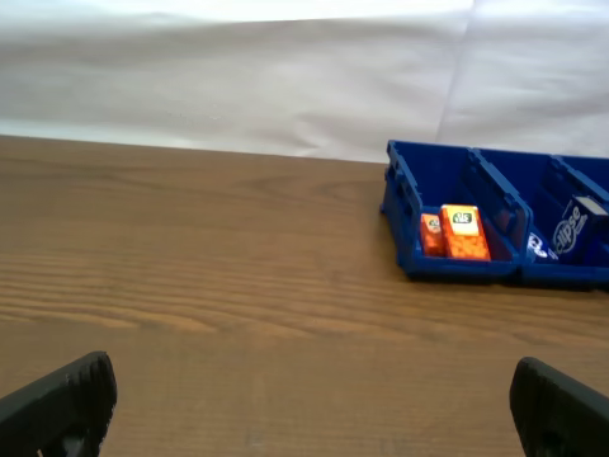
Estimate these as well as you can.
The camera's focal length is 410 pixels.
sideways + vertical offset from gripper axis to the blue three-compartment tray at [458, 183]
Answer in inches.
The gripper should go 6.2 inches right and 3.7 inches down.
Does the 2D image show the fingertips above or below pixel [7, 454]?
In the 2D image, the fingertips are above pixel [7, 454].
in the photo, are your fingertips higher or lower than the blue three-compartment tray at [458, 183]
The fingertips are lower in the photo.
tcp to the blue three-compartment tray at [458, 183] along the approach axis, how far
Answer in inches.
Around 15.7 inches forward.
